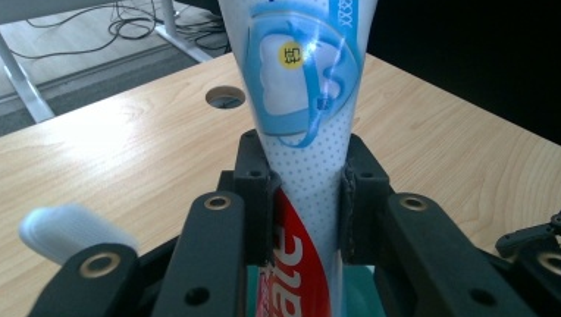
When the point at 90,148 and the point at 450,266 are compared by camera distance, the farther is the point at 90,148.
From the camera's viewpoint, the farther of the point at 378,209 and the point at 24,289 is the point at 24,289.
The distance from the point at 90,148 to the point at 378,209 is 31 centimeters.
